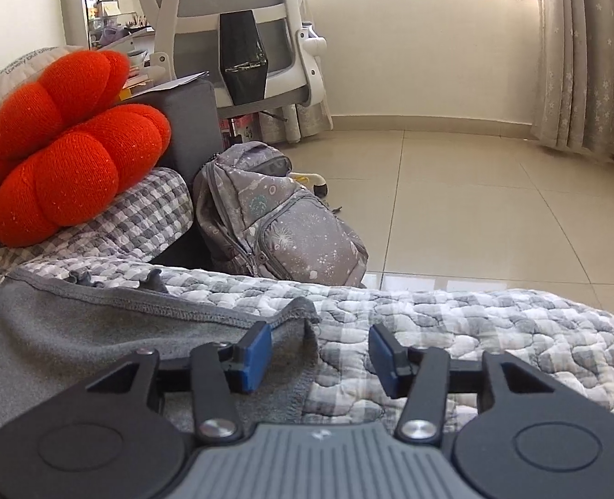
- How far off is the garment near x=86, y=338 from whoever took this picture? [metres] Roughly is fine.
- approx. 0.20 metres
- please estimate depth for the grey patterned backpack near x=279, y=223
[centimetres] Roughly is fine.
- approx. 68 centimetres
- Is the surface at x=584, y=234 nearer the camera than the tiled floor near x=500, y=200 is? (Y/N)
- Y
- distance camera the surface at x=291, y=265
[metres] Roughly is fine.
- approx. 0.64 metres
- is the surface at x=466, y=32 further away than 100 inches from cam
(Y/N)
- N
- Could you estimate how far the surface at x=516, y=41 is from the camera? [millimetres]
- approx. 1361 millimetres
